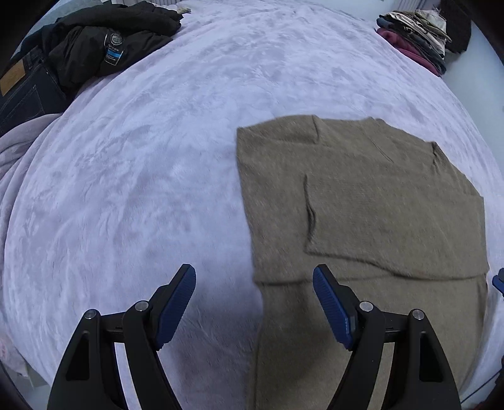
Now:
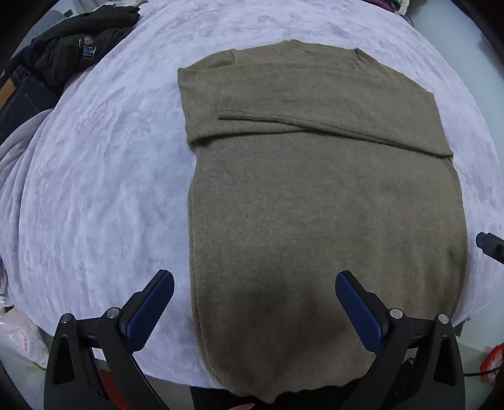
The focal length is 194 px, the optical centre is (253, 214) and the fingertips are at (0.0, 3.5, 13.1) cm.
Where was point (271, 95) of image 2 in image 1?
[368, 218]
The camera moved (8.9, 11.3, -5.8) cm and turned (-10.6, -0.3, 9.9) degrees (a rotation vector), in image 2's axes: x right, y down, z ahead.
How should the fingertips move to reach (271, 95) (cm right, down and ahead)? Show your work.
Match in image 1: (368, 218)
Lens distortion: too large to triangulate
Depth ≈ 22.5 cm
Right of the camera ≈ 2.3 cm
Down from the camera ≈ -16.0 cm
From the fingertips = (right, down, depth) - fingertips = (2.3, -16.0, 22.5) - (0.0, 3.5, 13.1) = (2.3, -19.5, 9.4) cm
Between the fingers? no
